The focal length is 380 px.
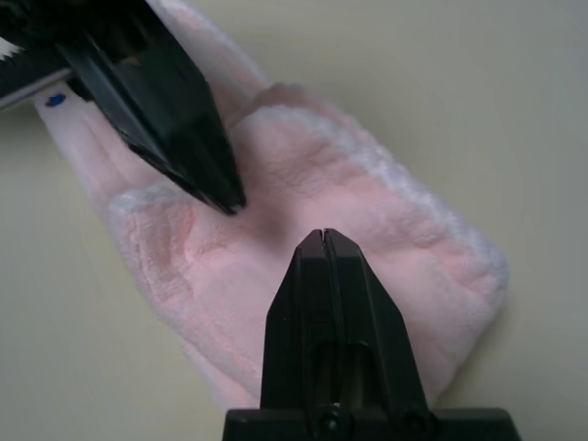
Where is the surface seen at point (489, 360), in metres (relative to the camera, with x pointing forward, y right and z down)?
(0.151, 0.078, 0.056)

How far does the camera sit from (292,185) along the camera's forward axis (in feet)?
0.54

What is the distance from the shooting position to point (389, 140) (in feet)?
0.72

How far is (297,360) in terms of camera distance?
3.28 inches

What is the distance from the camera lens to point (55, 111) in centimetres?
21.9

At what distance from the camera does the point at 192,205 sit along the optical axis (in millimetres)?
161

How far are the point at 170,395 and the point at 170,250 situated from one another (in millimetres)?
69

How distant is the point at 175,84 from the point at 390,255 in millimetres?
107

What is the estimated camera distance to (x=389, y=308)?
0.10 meters

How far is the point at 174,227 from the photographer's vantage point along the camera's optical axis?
158 mm

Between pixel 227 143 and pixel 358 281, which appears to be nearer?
pixel 358 281

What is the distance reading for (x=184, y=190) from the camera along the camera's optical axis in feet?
0.49

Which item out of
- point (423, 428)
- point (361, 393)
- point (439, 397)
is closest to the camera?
point (423, 428)

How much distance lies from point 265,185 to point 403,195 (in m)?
0.06

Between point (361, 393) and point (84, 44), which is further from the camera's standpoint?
point (84, 44)

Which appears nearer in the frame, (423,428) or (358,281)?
(423,428)

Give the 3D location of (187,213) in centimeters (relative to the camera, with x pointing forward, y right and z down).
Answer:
(16.0, -4.5, -0.3)

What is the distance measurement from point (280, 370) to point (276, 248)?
0.255 ft

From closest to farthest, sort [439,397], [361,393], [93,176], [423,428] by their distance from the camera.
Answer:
[423,428], [361,393], [439,397], [93,176]

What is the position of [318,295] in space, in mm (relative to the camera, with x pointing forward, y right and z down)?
(98, 6, 19)

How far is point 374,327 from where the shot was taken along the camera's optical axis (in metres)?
0.09

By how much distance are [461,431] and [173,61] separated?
0.485ft

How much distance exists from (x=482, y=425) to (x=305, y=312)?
44mm
